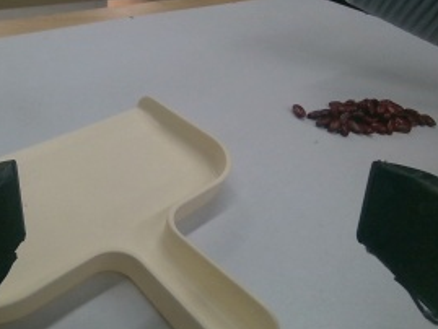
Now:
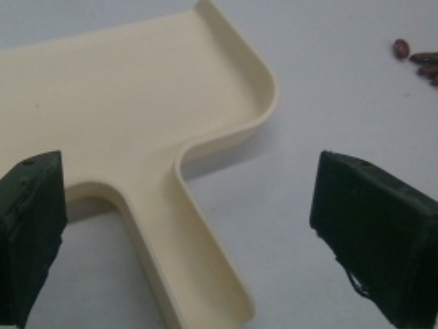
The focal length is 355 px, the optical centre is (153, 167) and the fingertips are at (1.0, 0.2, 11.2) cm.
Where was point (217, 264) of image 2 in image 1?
[234, 298]
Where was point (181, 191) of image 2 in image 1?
[183, 243]
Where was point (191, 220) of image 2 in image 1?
[199, 267]
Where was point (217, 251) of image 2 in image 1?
[231, 286]
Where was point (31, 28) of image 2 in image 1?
[1, 142]
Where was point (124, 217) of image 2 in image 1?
[136, 282]
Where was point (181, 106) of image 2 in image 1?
[153, 180]
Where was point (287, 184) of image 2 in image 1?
[259, 226]
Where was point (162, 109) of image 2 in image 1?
[138, 185]
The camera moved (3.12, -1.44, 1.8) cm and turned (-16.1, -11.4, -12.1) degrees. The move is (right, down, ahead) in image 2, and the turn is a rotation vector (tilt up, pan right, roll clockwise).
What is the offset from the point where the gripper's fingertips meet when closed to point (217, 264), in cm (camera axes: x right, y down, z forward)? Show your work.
Same point in image 1: (234, 298)
Lens distortion: small
With the camera's turn undone = (234, 298) rotated by (16.1, 11.4, 12.1) degrees = (285, 219)
Disparity in x = 285 - 217 = 68 px
Pixels from centre = 285 - 153 = 132 px
Depth = (focal length * move right - pixels from centre * move ahead) / disparity = (355 * 3.12 - 132 * 1.8) / 68 = (1107.6 - 237.6) / 68 = 870 / 68 = 12.8 cm
Right of the camera = (x - centre x) * depth / focal length = (217 - 153) * 12.8 / 355 = 2.3 cm
Down from the camera = (y - centre y) * depth / focal length = (264 - 167) * 12.8 / 355 = 3.5 cm
From the fingertips = (right, down, depth) - fingertips = (2.3, 3.5, 12.8) - (1.0, 0.2, 11.2) = (1.3, 3.3, 1.6) cm
Between the fingers? no
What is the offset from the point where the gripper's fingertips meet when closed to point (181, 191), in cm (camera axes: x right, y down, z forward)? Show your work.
Same point in image 1: (183, 243)
Lens distortion: small
With the camera's turn undone = (183, 243) rotated by (16.1, 11.4, 12.1) degrees = (248, 156)
Disparity in x = 248 - 181 = 67 px
Pixels from centre = 248 - 153 = 95 px
Depth = (focal length * move right - pixels from centre * move ahead) / disparity = (355 * 3.12 - 95 * 1.8) / 67 = (1107.6 - 171) / 67 = 936.6 / 67 = 14.0 cm
Right of the camera = (x - centre x) * depth / focal length = (181 - 153) * 14.0 / 355 = 1.1 cm
Down from the camera = (y - centre y) * depth / focal length = (191 - 167) * 14.0 / 355 = 0.9 cm
From the fingertips = (right, down, depth) - fingertips = (1.1, 0.9, 14.0) - (1.0, 0.2, 11.2) = (0.1, 0.7, 2.8) cm
Between the fingers? no
